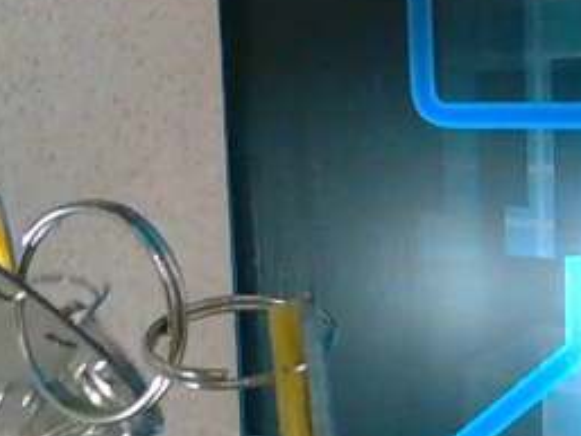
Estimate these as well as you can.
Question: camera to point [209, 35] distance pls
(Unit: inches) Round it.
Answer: 27 in

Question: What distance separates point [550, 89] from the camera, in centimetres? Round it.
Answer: 57 cm

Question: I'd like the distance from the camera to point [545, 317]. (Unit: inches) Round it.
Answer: 24 in

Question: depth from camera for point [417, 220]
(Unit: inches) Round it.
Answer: 25 in

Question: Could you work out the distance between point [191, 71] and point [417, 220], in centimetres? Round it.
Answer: 20 cm

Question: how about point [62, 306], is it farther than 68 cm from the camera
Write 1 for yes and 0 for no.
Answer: 0

